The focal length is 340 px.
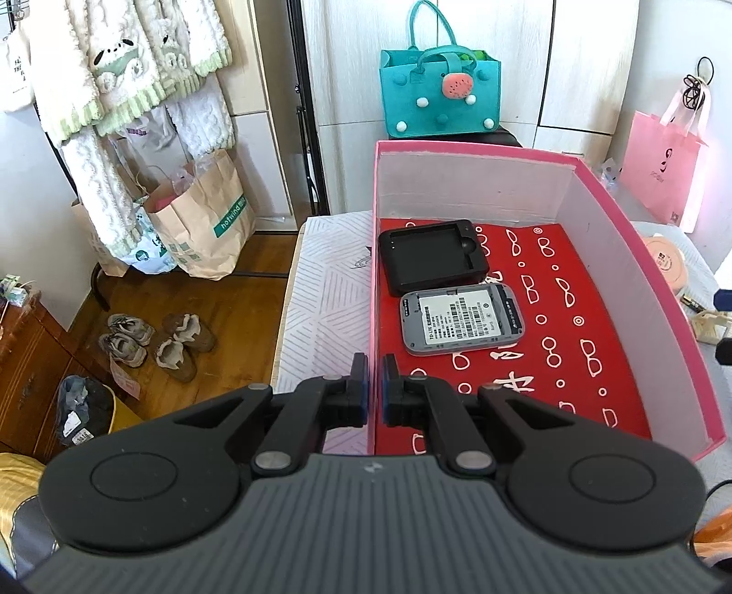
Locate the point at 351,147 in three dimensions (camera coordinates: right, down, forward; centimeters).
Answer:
(-5.9, -42.7, 101.3)

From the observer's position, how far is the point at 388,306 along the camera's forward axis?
0.280 metres

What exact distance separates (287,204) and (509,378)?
1.204m

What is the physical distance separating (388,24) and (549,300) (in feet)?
2.772

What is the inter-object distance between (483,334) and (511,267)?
0.087 metres

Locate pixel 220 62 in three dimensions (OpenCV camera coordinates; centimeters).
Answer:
(-40.5, -59.7, 71.2)

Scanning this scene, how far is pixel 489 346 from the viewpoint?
0.816ft

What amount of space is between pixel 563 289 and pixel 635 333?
0.083 m

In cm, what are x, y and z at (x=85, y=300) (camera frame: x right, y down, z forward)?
(-120.9, 7.2, 106.9)

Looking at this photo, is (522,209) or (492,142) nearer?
(522,209)

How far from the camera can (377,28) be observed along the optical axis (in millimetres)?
728

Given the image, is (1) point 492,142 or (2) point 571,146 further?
(2) point 571,146

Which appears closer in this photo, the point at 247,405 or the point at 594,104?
the point at 247,405

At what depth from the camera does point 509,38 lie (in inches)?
28.84

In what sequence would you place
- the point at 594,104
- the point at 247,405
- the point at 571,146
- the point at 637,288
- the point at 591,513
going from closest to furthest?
the point at 591,513
the point at 247,405
the point at 637,288
the point at 594,104
the point at 571,146

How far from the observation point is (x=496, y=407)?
80mm

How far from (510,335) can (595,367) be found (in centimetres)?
7.7

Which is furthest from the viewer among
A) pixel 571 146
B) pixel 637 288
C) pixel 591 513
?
pixel 571 146

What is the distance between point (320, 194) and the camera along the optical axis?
119.1cm

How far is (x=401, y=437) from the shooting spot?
0.196 metres

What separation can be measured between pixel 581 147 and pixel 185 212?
133.6cm

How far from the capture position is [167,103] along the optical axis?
664 mm

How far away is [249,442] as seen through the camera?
0.232 ft
